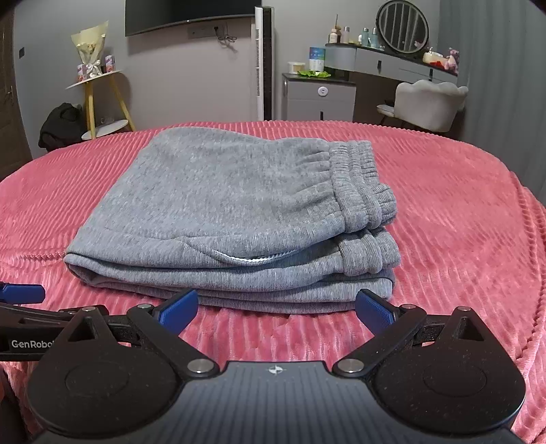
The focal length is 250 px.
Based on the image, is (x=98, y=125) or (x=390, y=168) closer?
(x=390, y=168)

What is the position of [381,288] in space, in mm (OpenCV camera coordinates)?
(93, 48, 210)

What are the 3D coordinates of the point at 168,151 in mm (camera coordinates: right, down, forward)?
(-165, -126, 352)

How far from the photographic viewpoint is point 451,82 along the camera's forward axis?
124.2 centimetres

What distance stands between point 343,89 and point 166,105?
54.30 inches

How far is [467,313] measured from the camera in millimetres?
75

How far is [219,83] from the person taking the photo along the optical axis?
1.71 meters

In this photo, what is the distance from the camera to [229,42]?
59.43 inches

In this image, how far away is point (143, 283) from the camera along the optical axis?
0.679 feet

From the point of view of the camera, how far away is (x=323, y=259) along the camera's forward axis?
0.22 meters

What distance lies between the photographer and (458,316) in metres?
0.07

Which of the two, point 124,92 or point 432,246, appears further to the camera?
point 124,92

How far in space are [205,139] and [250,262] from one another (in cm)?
26.2

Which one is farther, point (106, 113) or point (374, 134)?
point (106, 113)

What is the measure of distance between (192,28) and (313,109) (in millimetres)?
1178

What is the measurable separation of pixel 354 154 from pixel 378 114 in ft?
5.24

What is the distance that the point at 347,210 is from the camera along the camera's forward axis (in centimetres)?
22.6

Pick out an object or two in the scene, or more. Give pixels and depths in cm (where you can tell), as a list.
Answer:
- yellow-legged side table [90,108]: 129.4 cm
- white tower fan [264,64]: 141.5 cm
- dark bag [60,125]
- pants [232,209]: 28.2 cm
- grey cabinet [317,98]: 140.9 cm
- white chair [429,102]: 115.6 cm
